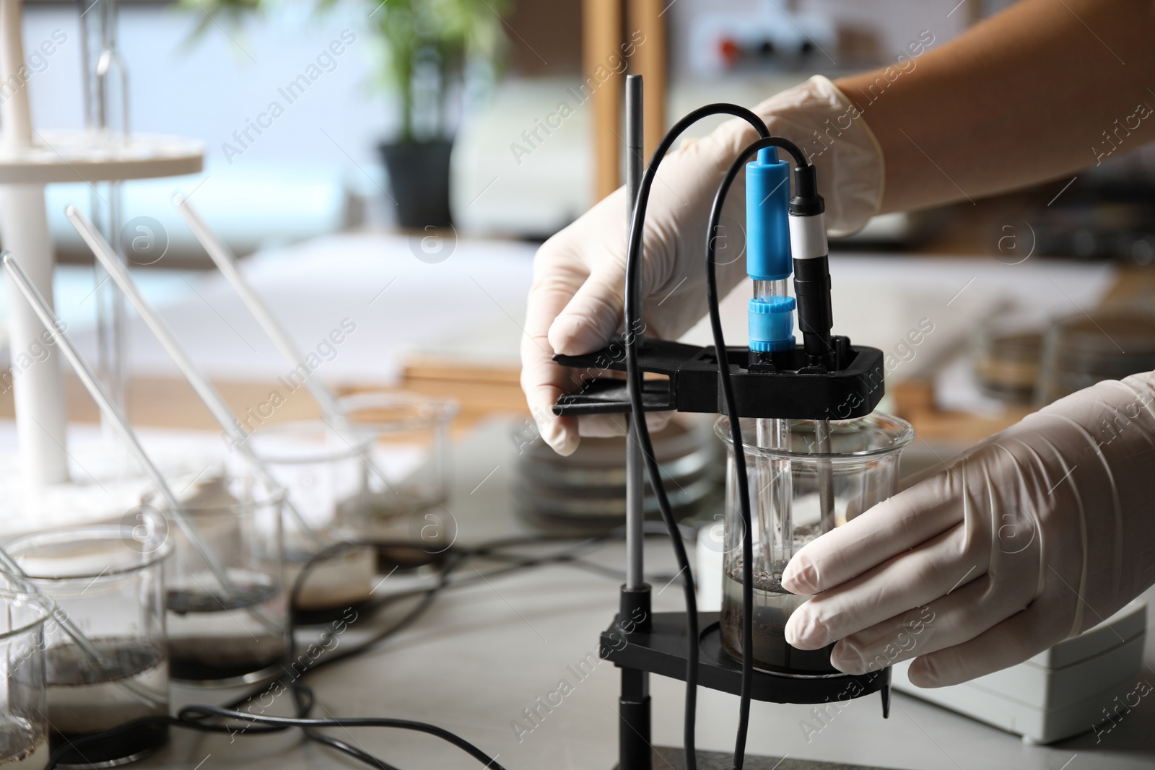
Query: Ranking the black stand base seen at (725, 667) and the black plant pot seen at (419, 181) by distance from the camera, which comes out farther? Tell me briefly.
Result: The black plant pot is the farther one.
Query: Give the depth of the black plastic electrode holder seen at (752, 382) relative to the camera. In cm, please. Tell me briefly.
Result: It's roughly 57.0 cm from the lens.
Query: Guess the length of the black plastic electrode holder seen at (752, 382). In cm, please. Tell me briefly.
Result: Around 11.6 cm, longest side.
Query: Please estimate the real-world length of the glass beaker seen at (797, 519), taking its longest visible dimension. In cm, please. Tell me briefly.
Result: Somewhere around 9.5 cm.
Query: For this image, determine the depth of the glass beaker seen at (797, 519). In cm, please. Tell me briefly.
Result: About 60.9 cm.
